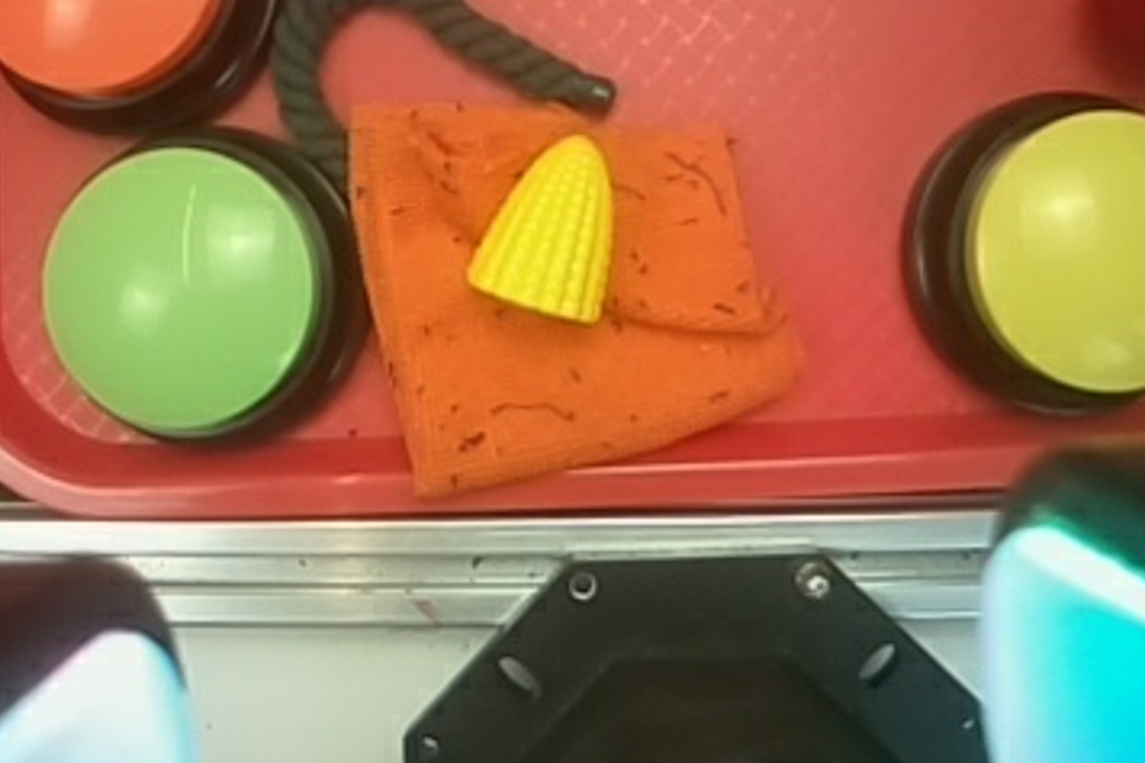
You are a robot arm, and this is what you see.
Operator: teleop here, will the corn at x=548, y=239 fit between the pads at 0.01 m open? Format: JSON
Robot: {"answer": false}
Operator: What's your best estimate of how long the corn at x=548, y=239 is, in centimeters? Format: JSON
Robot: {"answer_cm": 4.4}
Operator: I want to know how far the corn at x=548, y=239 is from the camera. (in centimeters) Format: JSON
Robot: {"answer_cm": 24.7}
